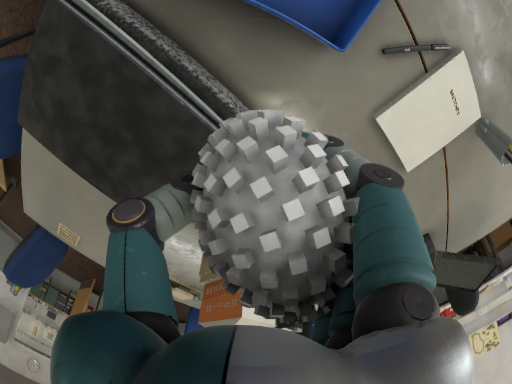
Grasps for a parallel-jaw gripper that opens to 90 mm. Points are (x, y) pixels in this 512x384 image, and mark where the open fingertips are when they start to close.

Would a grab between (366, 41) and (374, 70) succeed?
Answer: No

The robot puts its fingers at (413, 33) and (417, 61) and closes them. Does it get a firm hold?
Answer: Yes

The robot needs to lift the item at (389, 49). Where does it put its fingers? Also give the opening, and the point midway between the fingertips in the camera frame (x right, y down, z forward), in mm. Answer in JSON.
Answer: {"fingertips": [[415, 37], [417, 56]], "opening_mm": 32, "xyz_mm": [245, -221, 223]}

